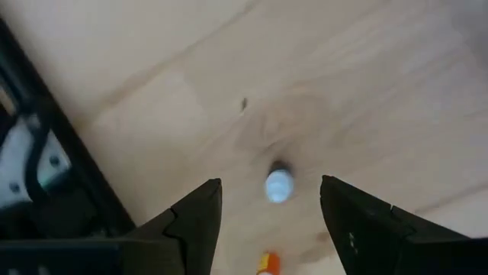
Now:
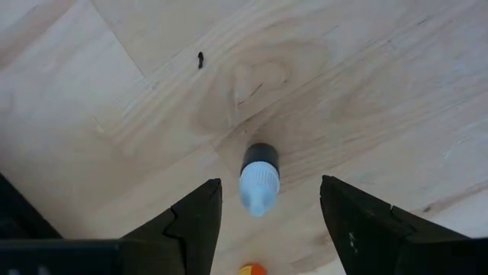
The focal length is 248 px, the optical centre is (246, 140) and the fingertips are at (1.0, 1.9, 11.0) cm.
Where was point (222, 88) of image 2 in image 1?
[256, 123]
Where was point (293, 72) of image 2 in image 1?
[304, 115]
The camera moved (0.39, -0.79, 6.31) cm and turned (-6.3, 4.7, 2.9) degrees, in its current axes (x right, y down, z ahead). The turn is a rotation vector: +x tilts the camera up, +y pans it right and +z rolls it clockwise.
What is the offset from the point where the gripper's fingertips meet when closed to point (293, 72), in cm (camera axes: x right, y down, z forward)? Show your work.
In image 1: (304, 115)
Lens distortion: small
Corrected for the turn = (304, 115) rotated by (6.3, -4.7, -2.9) degrees = (282, 85)
Parallax in y = 85 - 72 = 13 px
Pixels from centre = 85 - 140 = -55 px
Depth = (focal length × move down - pixels from centre × move ahead) / parallax = (248 × (-0.79) - (-55) × 6.31) / 13 = (-195.92 - (-347.05)) / 13 = 151.13 / 13 = 11.6 cm
Right of the camera = (x - centre x) × depth / focal length = (293 - 246) × 11.6 / 248 = 2.2 cm
Down from the camera = (y - centre y) × depth / focal length = (72 - 140) × 11.6 / 248 = -3.2 cm
Offset = (right, down, depth) - fingertips = (2.2, -3.2, 11.6) - (1.0, 1.9, 11.0) = (1.2, -5.1, 0.6) cm
If I closed now, would that point be between the fingertips? no
